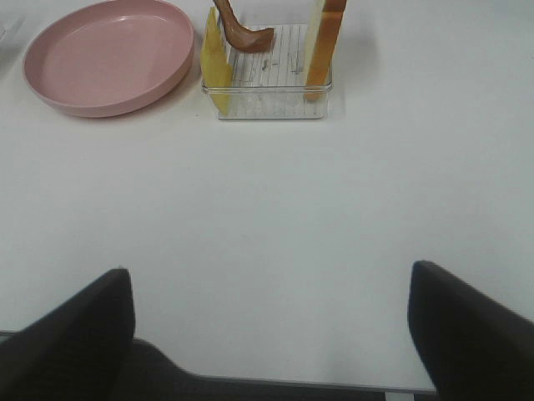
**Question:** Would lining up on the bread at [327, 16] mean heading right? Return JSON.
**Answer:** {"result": true}

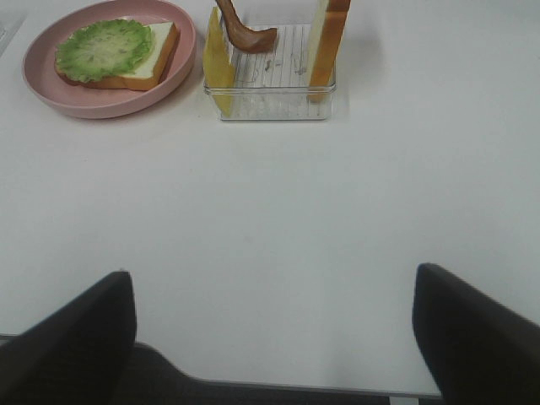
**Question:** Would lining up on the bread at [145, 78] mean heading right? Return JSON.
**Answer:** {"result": false}

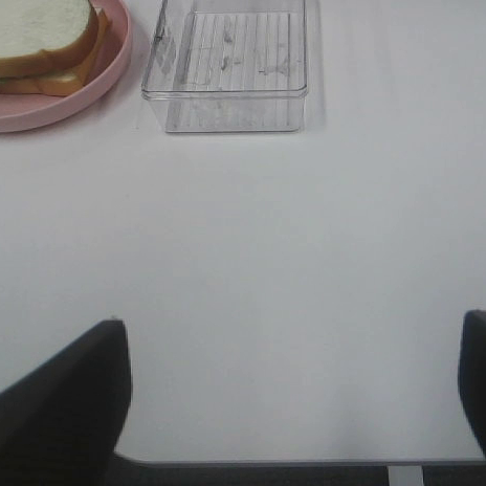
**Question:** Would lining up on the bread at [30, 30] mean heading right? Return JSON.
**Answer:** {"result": false}

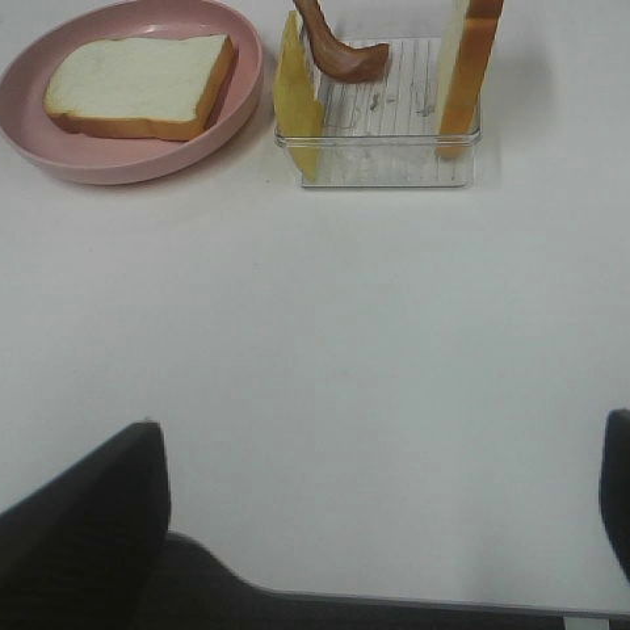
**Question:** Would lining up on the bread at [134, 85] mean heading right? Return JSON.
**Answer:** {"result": false}

